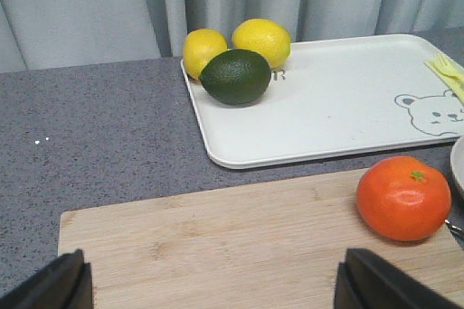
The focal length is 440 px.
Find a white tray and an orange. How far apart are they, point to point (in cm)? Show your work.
White tray: pixel (340, 105), depth ≈ 55.3 cm
Orange: pixel (403, 198), depth ≈ 34.9 cm
Gap across the image ≈ 10.6 cm
Depth gap = 55.3 - 34.9 = 20.4 cm
Distance = sqrt(gap across the image^2 + depth gap^2) = sqrt(10.6^2 + 20.4^2) = 23.0 cm
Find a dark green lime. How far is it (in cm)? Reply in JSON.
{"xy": [235, 77], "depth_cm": 51.2}
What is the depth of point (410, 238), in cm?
35.8
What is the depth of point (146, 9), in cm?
61.0
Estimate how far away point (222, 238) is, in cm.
37.5
